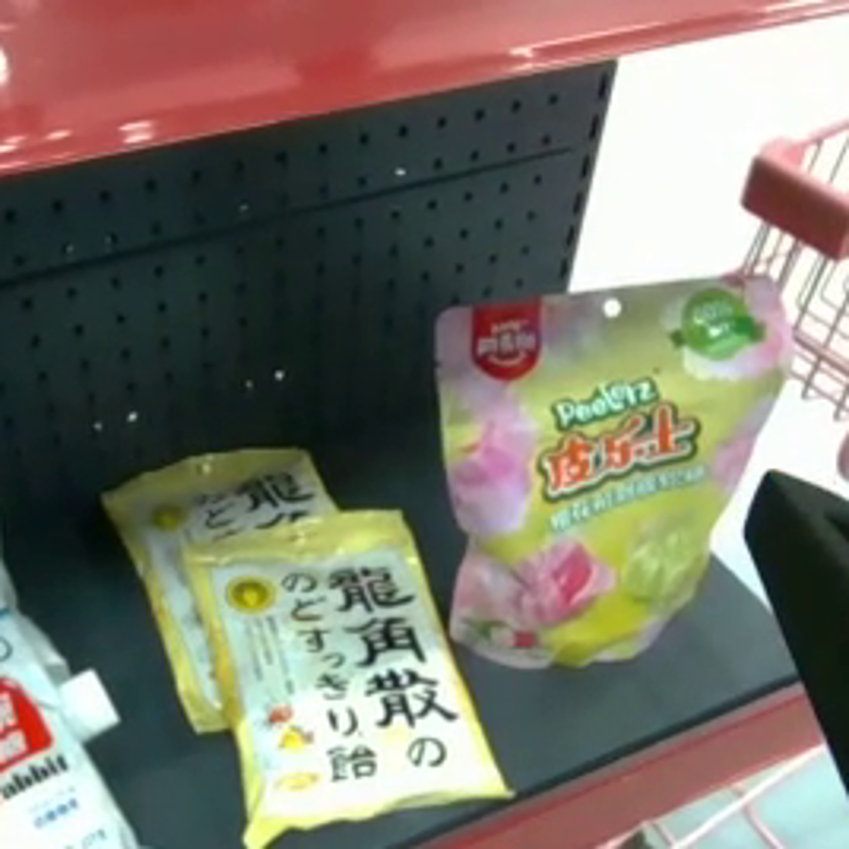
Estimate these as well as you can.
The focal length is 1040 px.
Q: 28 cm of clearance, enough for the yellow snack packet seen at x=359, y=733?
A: Yes
